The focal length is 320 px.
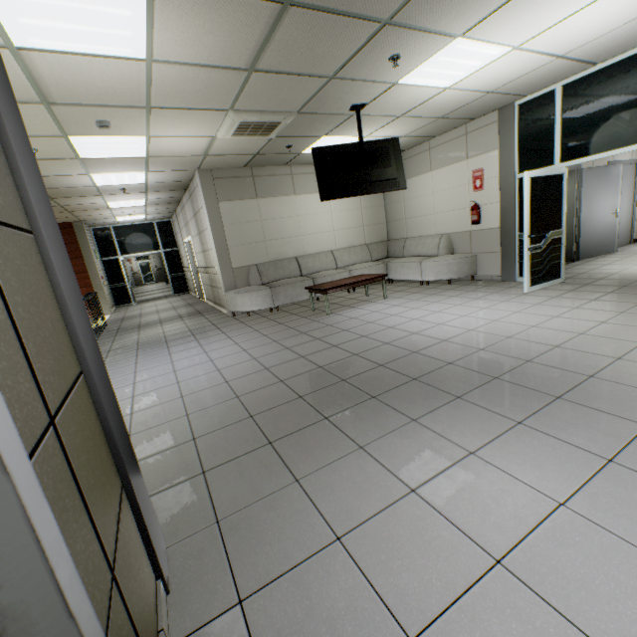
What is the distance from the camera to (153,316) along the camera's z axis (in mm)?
9578

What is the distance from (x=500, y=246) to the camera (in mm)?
6648

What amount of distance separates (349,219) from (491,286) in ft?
13.5

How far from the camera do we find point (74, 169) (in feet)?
18.5

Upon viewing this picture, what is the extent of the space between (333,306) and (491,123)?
4717 millimetres

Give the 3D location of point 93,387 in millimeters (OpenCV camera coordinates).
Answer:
(-849, 260, 1199)

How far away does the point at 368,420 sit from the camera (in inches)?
99.9

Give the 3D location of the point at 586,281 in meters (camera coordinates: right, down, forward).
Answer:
(4.79, -0.67, 5.69)

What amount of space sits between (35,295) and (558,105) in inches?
288

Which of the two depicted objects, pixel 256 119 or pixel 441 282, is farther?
pixel 441 282

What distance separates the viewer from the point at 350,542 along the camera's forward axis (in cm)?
155

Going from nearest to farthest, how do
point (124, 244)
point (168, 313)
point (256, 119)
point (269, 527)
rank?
1. point (269, 527)
2. point (256, 119)
3. point (168, 313)
4. point (124, 244)

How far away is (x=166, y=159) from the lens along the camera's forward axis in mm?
5887

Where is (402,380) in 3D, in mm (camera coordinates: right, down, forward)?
(820, 606, 3104)

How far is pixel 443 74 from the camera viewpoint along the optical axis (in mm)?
4211

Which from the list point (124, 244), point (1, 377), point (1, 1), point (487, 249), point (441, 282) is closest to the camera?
point (1, 377)

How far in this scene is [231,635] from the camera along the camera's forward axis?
4.11 feet

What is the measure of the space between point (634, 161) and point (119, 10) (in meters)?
11.5

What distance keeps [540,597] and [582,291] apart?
5.40m

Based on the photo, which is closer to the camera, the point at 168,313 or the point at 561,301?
the point at 561,301

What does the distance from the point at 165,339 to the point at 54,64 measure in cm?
446

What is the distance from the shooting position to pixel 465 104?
17.9 feet
